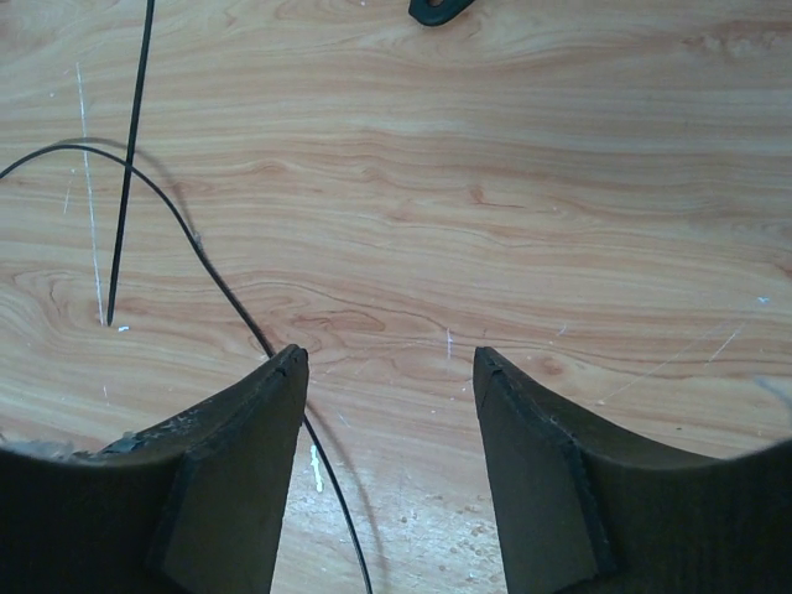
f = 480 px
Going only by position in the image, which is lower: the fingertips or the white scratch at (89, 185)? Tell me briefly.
The fingertips are lower in the image.
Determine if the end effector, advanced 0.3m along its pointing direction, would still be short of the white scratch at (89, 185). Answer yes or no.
No.
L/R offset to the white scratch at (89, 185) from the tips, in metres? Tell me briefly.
Something like 0.190m to the left.
